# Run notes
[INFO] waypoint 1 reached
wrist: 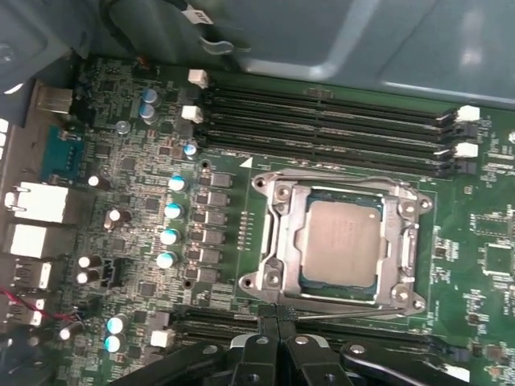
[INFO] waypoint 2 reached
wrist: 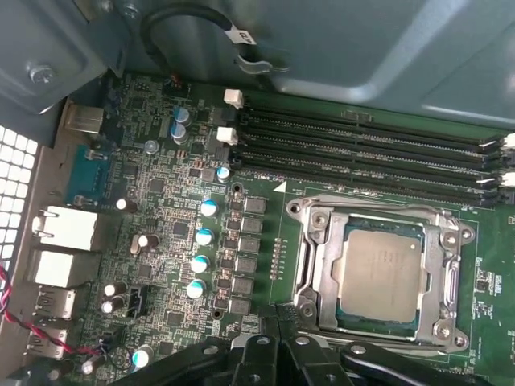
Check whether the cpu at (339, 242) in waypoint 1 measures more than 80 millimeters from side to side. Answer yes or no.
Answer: No.
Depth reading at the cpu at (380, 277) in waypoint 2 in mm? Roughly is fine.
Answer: About 162 millimeters.
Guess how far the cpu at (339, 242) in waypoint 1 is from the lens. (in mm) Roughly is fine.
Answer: About 172 millimeters.
